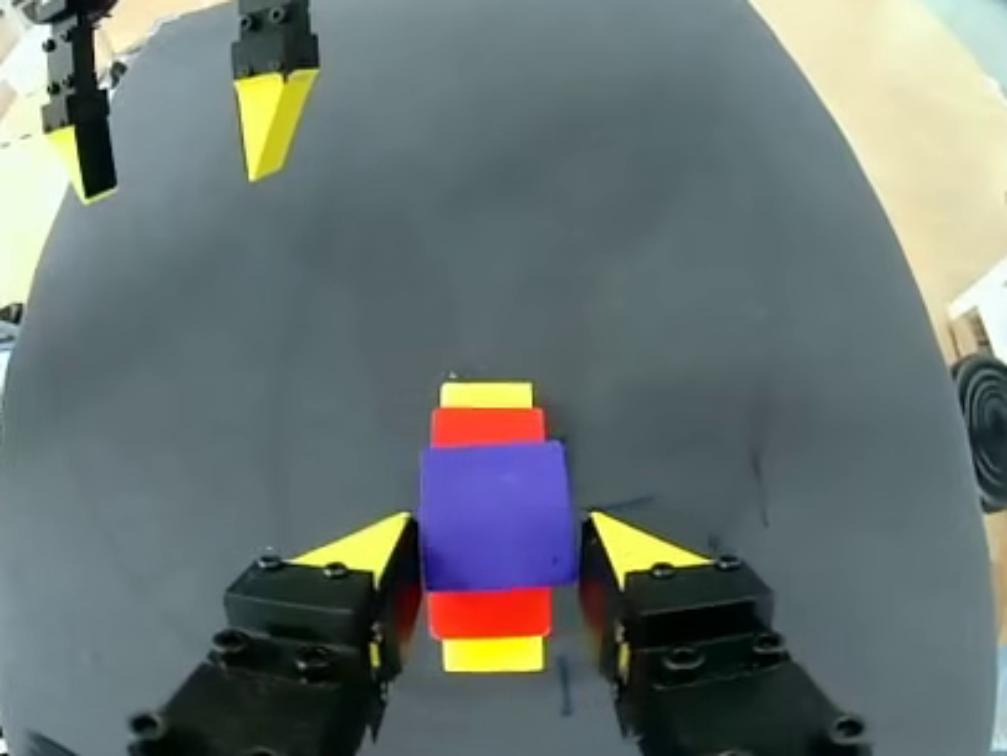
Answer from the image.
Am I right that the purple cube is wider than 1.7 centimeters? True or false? True
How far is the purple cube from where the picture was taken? About 9.2 centimeters
